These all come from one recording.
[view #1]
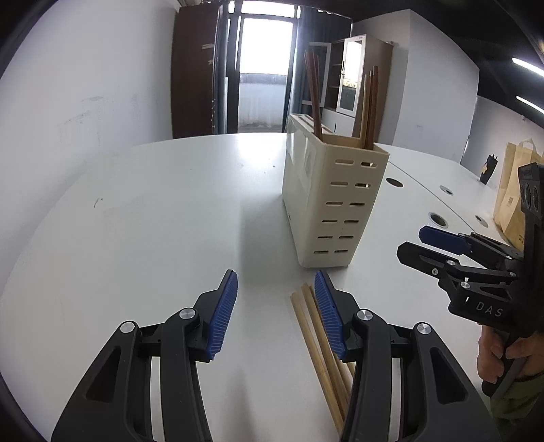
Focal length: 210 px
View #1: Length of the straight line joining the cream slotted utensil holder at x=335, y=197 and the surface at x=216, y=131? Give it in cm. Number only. 269.3
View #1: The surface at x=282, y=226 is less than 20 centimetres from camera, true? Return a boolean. False
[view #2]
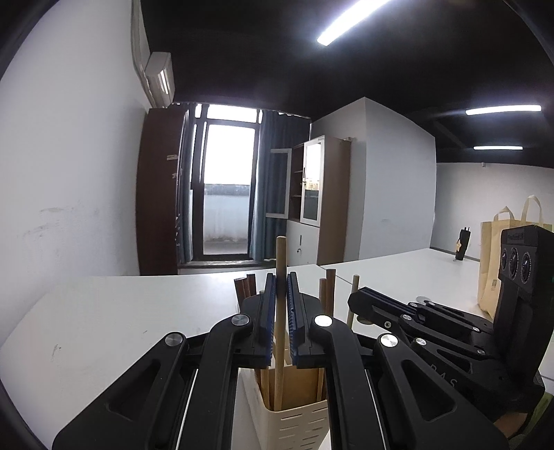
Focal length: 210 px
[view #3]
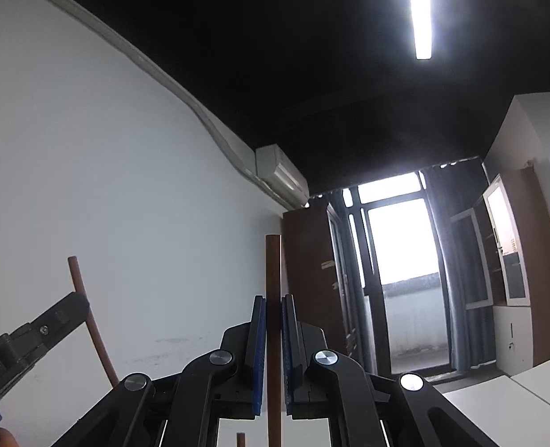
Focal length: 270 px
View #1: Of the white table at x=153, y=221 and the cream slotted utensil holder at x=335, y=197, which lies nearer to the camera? cream slotted utensil holder
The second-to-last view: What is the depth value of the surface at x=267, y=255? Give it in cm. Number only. 311.4
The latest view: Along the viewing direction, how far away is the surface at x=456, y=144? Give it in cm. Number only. 237.0
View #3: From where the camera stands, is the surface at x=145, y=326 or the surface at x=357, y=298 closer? surface at x=145, y=326
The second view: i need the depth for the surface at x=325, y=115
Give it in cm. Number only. 273.4
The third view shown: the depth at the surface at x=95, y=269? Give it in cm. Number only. 72.9
